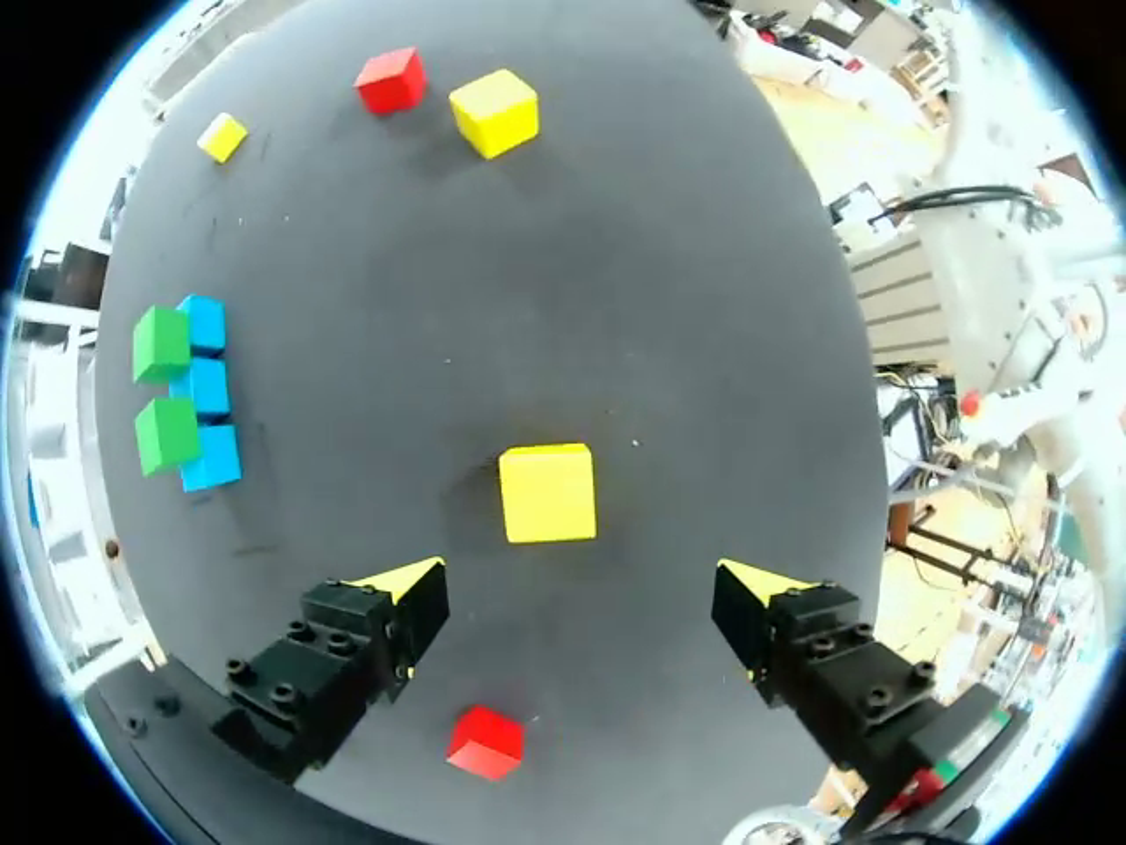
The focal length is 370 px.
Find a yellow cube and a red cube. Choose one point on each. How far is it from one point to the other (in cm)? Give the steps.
Yellow cube: pixel (546, 479), depth: about 12.0 cm
Red cube: pixel (482, 738), depth: about 13.3 cm
Gap in the image plane: about 14.3 cm
Depth gap = 13.3 - 12.0 = 1.3 cm
Straight-line distance = sqrt(gap in the image plane^2 + depth gap^2) = sqrt(14.3^2 + 1.3^2) = 14.4 cm
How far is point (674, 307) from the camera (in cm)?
15.2
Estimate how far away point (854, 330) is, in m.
0.160
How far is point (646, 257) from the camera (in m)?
0.150
